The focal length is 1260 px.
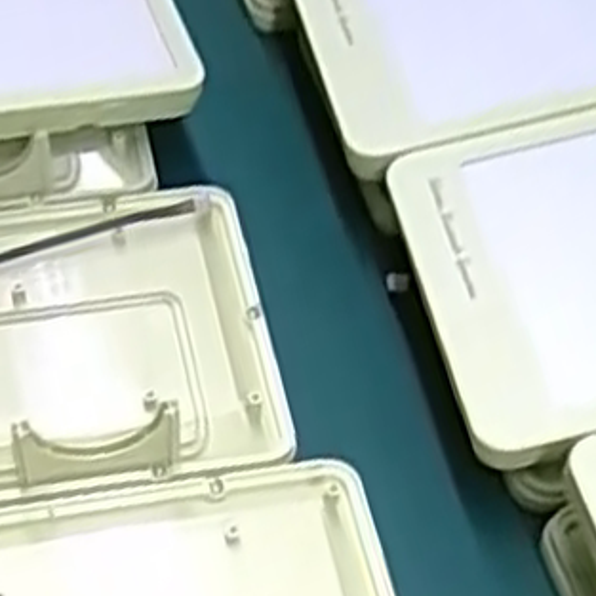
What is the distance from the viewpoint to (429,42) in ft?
1.40

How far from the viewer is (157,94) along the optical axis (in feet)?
1.22

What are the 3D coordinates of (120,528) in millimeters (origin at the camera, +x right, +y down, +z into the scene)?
(-44, 58, 312)

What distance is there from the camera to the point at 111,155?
1.270ft

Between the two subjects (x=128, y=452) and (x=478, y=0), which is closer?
(x=128, y=452)

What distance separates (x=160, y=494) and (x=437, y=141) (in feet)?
0.42

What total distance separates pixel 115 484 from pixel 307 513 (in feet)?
0.16

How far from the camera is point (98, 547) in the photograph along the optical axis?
12.08 inches

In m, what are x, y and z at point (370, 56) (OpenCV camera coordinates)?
(0.022, -0.075, 0.405)

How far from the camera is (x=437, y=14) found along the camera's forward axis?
425mm

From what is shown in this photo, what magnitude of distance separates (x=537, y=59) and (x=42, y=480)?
0.777 feet

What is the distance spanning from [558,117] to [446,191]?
3.8 cm

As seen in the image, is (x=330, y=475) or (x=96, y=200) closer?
(x=330, y=475)

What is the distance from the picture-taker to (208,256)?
372mm

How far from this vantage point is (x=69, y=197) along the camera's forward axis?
382 mm

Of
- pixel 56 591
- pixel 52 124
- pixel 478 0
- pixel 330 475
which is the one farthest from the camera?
pixel 478 0

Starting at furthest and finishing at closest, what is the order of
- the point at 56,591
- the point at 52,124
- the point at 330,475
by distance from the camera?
the point at 52,124 → the point at 330,475 → the point at 56,591

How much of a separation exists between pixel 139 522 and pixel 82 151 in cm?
12.5

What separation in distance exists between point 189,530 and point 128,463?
2.4 centimetres

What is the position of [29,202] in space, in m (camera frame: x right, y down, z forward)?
(-0.081, -0.029, 0.379)

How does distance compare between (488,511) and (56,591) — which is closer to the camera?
(56,591)

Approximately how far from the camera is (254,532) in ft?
1.03

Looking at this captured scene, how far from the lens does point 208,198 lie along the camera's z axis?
1.234ft
